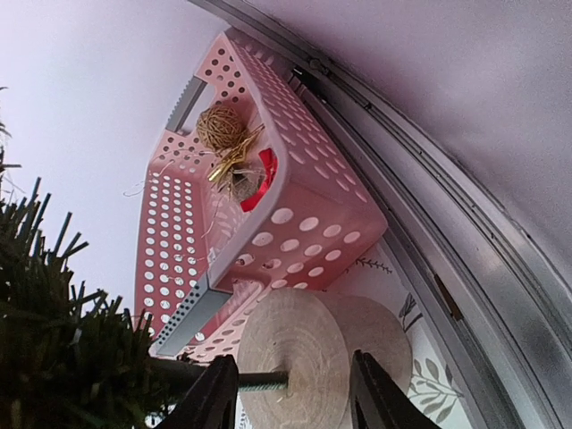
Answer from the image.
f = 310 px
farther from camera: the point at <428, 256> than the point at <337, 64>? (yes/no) No.
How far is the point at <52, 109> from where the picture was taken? 0.294 metres.
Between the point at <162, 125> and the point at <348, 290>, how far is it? 0.322 metres.
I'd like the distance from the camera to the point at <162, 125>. 0.366 metres.
